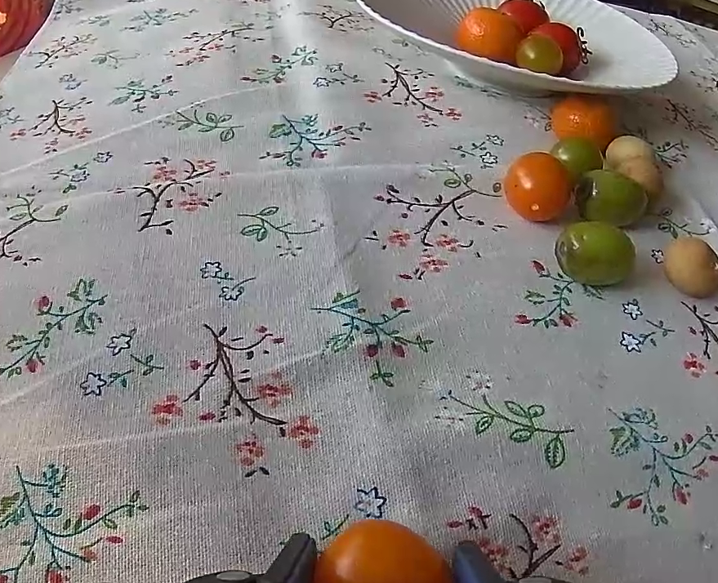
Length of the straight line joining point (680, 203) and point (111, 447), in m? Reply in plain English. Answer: Measured point to point, point (680, 203) and point (111, 447) are 0.30 meters apart.
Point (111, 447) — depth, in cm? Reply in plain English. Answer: Along the camera's viewing axis, point (111, 447) is 17 centimeters out.
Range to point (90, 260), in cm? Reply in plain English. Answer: Point (90, 260) sits 23 centimeters from the camera.
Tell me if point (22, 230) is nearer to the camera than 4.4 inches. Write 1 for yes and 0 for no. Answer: 0
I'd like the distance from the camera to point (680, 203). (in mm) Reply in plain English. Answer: In camera coordinates, point (680, 203) has a depth of 297 millimeters.
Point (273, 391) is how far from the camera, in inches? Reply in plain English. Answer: From the viewpoint of this photo, point (273, 391) is 8 inches away.
